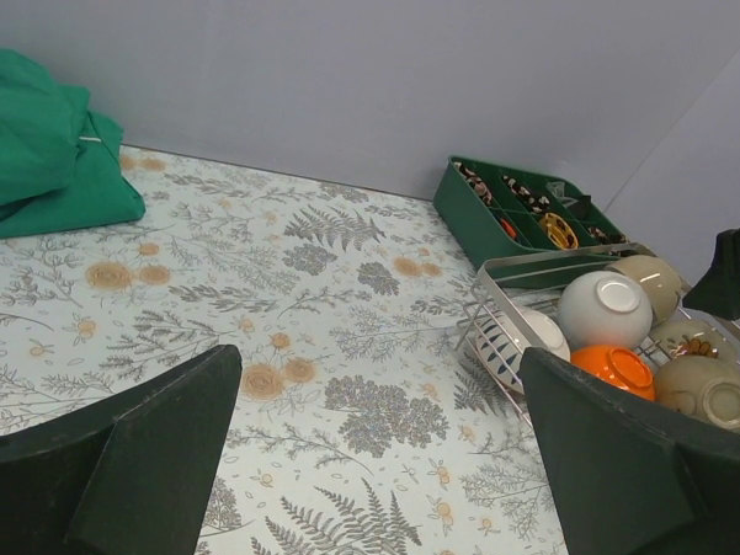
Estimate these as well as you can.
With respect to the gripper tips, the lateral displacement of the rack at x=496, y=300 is 4.5 inches right.
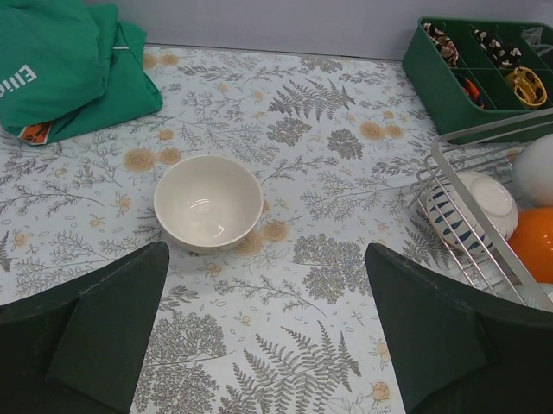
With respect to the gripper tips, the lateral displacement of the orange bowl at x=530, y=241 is 12.8 inches right.
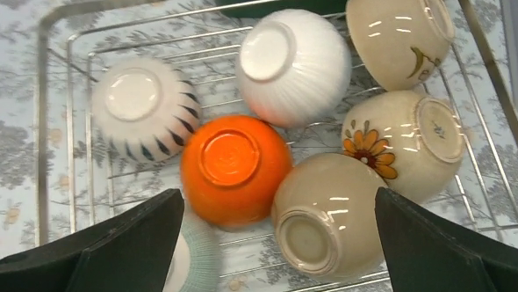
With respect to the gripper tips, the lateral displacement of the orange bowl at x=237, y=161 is 1.5 inches left.
